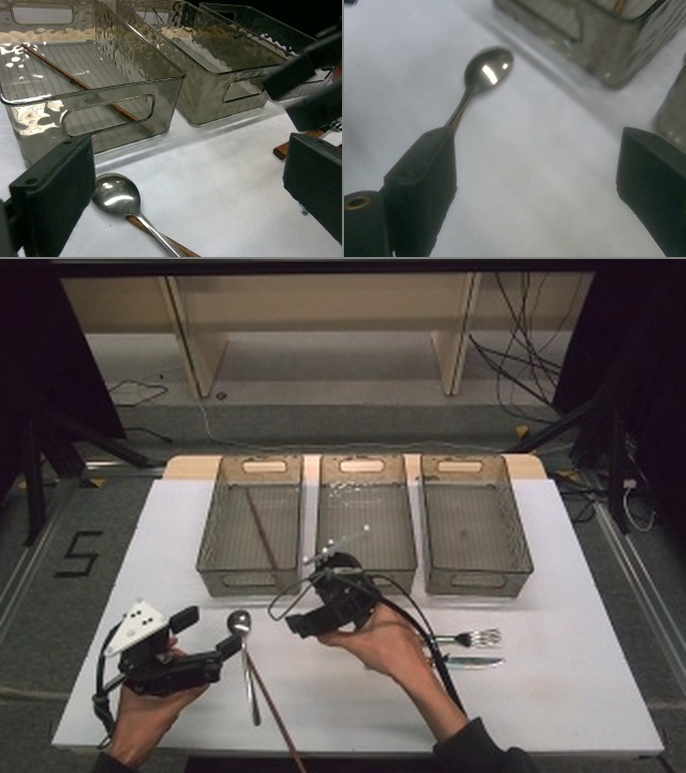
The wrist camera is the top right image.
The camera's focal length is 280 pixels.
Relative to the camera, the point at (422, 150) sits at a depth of eight centimetres.
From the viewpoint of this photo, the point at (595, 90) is twenty-one centimetres away.
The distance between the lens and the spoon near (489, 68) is twenty-four centimetres.
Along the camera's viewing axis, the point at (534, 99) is twenty-two centimetres out.
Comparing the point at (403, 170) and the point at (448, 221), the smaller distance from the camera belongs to the point at (403, 170).
